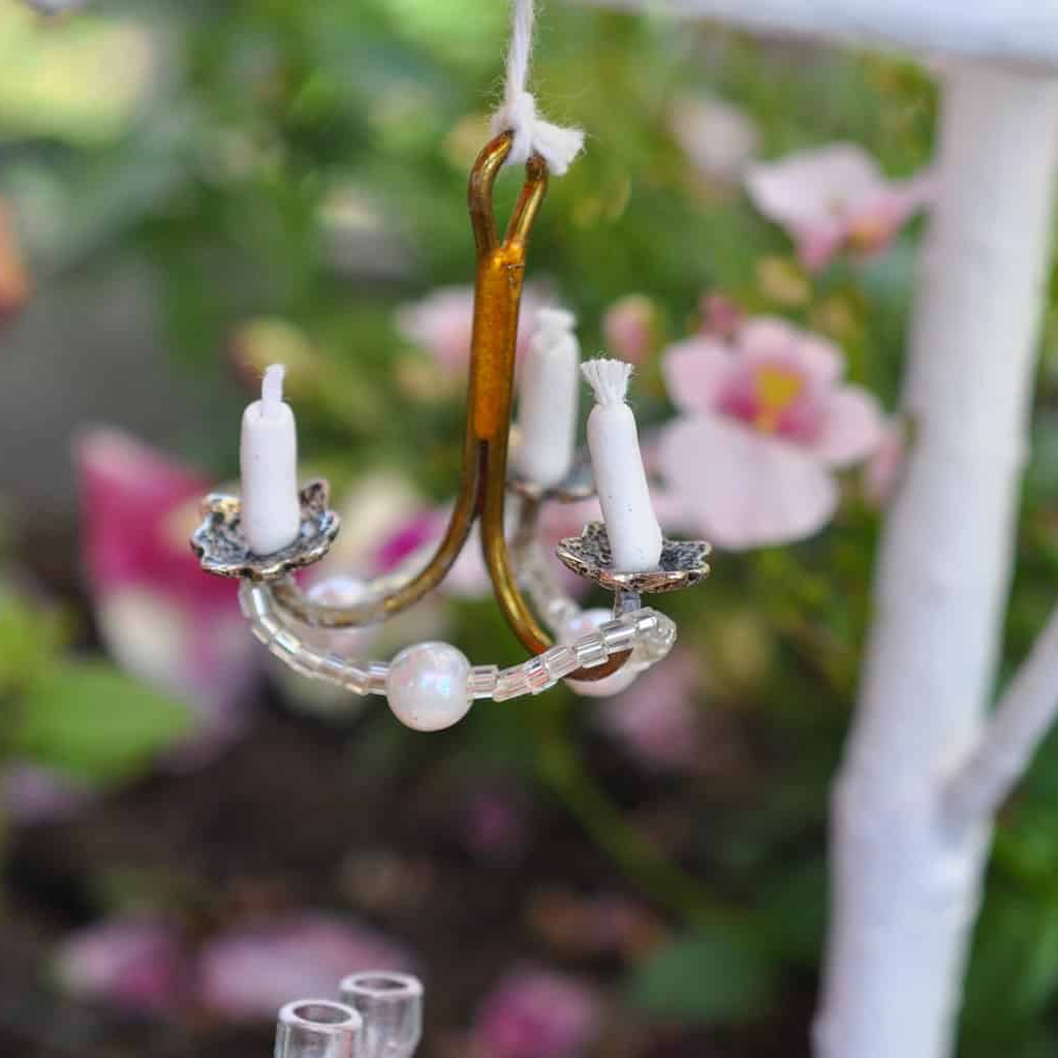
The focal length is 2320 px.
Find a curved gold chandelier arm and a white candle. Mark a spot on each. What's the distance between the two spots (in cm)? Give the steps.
Curved gold chandelier arm: at (477, 427), depth ≈ 16.5 cm
White candle: at (621, 470), depth ≈ 15.5 cm
Offset across the image ≈ 1.0 cm
Depth offset = 16.5 − 15.5 = 1.0 cm
Distance = √(offset across the image² + depth offset²) = √(1.0² + 1.0²) = 1.4 cm
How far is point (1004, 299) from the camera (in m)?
0.205
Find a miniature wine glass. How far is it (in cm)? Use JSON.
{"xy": [379, 1054], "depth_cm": 16.9}
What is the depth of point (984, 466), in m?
0.209
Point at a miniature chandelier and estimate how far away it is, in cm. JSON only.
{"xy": [485, 495], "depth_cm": 16.8}
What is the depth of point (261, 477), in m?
0.160
